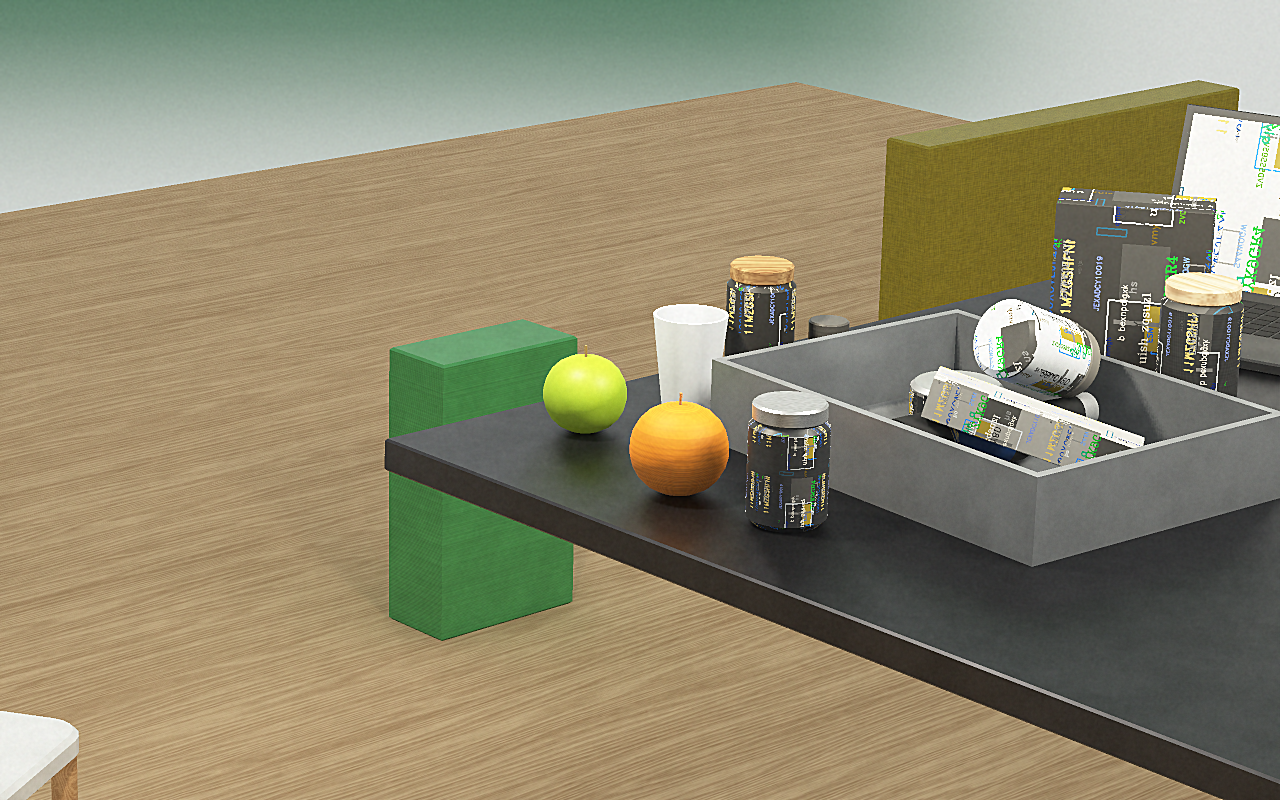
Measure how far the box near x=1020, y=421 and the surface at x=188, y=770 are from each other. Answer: Roughly 206 centimeters.
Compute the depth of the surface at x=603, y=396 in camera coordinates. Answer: Roughly 282 centimeters.
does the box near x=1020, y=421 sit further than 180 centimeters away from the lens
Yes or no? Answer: Yes.
